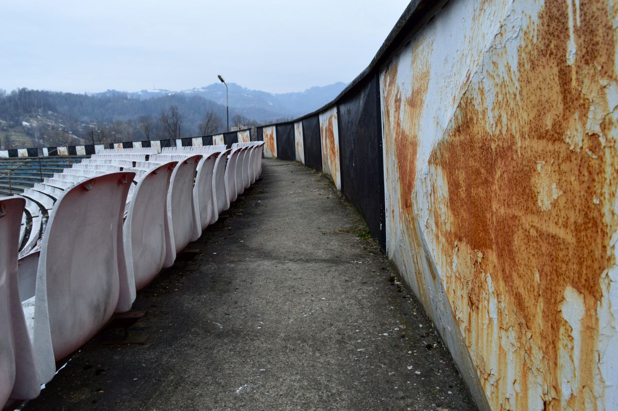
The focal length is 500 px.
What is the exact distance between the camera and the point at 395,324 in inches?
133

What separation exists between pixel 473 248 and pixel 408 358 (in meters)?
0.95

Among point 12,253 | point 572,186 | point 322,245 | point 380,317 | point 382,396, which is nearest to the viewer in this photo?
point 572,186

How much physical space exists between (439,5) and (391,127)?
1603mm

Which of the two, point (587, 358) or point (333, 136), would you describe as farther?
point (333, 136)

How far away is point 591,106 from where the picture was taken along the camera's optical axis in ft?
4.02

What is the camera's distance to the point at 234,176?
8773 millimetres

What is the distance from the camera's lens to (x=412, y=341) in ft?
10.2

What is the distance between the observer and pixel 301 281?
4.37 metres

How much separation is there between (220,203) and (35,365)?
501 centimetres

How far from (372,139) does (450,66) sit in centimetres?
280

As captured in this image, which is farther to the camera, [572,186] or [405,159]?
[405,159]

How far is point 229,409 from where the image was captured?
2.44 meters

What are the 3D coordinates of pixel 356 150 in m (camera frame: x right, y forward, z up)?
(0.64, 6.68, 0.74)

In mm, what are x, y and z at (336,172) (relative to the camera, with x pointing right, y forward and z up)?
(555, 10062, 659)

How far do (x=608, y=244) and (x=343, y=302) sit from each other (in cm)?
276

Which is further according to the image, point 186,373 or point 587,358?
point 186,373

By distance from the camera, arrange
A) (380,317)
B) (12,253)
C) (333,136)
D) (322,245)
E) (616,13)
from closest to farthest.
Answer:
1. (616,13)
2. (12,253)
3. (380,317)
4. (322,245)
5. (333,136)

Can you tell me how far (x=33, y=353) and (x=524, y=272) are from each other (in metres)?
2.03

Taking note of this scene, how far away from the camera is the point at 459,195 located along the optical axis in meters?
2.43

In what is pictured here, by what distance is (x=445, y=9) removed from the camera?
8.78ft

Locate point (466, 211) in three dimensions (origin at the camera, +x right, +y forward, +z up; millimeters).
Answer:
(735, 2326, -30)

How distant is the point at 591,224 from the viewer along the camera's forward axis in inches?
49.4
